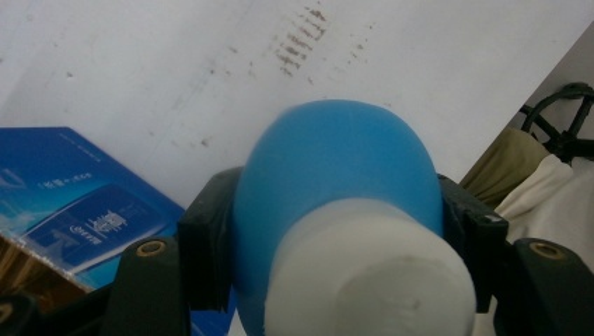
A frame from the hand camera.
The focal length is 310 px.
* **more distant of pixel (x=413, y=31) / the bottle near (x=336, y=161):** Pixel (x=413, y=31).
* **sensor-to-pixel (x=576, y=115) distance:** 904mm.
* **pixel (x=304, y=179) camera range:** 78mm.
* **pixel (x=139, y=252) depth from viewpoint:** 68mm.
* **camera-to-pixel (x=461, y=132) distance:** 339mm.
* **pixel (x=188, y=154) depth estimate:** 333mm.
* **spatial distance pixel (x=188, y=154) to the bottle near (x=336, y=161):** 285mm.
